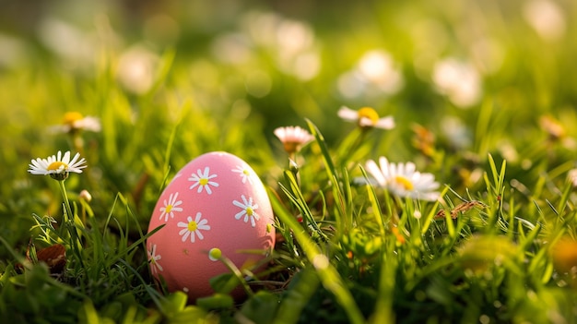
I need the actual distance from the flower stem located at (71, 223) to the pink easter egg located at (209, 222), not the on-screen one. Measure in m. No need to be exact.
around 0.05 m

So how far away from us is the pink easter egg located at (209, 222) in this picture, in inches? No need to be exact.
around 12 in

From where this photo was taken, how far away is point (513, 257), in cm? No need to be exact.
around 29 cm

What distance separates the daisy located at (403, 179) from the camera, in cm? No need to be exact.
around 32 cm

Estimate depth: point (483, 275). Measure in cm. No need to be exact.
around 29 cm

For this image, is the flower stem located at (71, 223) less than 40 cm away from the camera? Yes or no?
yes

